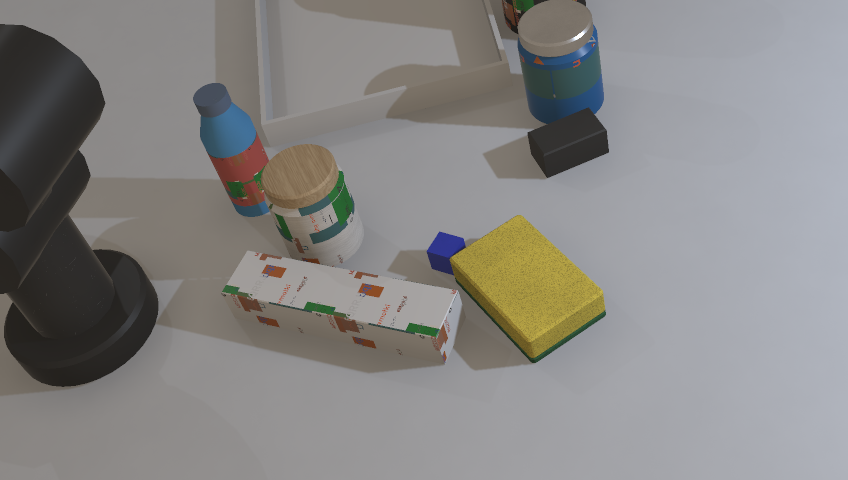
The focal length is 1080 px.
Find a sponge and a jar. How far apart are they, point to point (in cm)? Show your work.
Sponge: pixel (528, 288), depth ≈ 84.2 cm
Jar: pixel (312, 205), depth ≈ 88.4 cm
Gap across the image ≈ 18.5 cm
Depth gap = 88.4 - 84.2 = 4.2 cm
Distance = √(gap across the image² + depth gap²) = √(18.5² + 4.2²) = 19.0 cm
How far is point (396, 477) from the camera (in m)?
0.79
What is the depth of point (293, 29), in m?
1.18
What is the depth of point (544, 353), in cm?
83.0
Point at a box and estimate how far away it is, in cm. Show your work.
Location: (346, 306)
Opposite edges: (230, 278), (460, 329)
Size in the image = √((460 - 230)² + (329 - 278)²) = 236 px
True size ≈ 20.1 cm
Depth = focal length × true size / size in the image = 1080 × 20.1 / 236 = 92.0 cm
